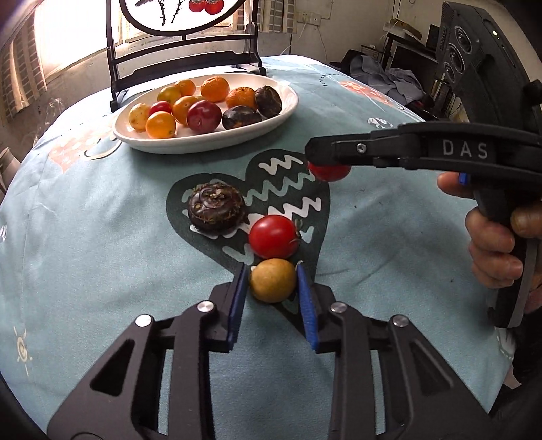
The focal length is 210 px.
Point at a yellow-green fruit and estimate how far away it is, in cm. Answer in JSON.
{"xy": [273, 280], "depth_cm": 10.9}
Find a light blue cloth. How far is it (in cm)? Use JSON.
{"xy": [102, 269], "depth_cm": 11.4}
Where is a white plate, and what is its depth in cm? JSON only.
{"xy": [187, 141], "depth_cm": 16.0}
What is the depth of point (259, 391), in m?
0.084
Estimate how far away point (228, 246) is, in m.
0.142
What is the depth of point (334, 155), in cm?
11.3
